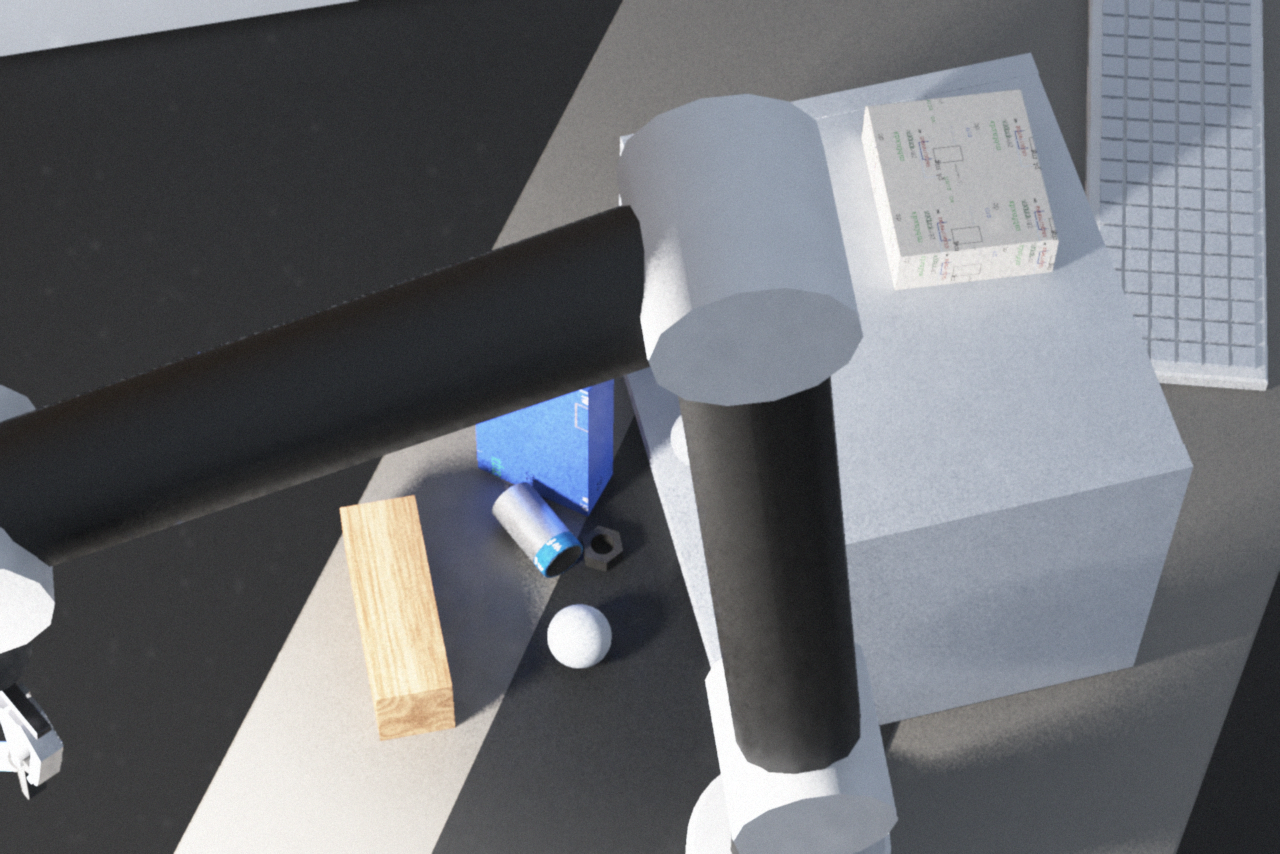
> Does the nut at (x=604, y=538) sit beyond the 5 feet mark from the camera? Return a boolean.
True
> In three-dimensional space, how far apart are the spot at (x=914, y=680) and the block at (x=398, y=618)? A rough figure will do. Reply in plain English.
Around 1 foot, point to point.
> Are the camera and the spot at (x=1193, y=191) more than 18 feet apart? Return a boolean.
False
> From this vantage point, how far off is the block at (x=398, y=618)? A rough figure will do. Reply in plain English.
Estimated at 8 feet.
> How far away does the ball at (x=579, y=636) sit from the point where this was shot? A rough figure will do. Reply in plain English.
About 8 feet from the camera.
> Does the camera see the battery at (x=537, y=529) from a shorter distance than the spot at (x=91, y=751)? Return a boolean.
True
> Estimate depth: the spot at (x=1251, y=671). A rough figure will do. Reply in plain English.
It's 10 feet away.
